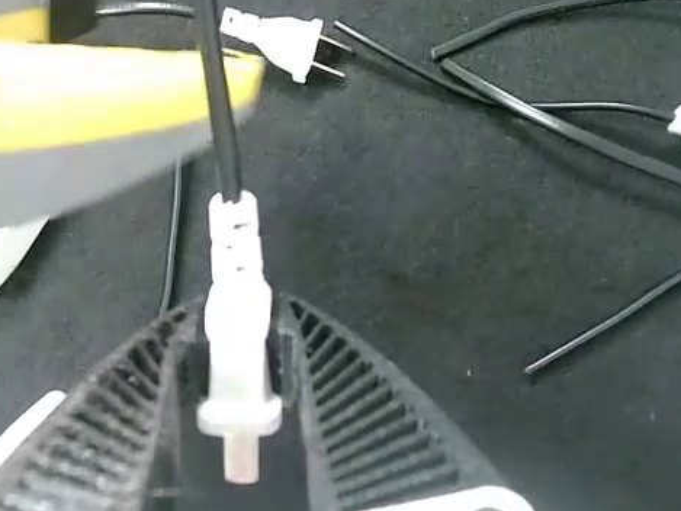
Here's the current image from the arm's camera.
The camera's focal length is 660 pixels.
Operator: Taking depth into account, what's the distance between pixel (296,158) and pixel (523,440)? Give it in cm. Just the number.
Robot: 12.5
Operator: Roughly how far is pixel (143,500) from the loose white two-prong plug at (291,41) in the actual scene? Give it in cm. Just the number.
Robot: 20.1
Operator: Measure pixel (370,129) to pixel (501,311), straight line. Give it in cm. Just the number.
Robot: 8.2
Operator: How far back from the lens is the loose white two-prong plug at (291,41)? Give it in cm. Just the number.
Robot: 24.9
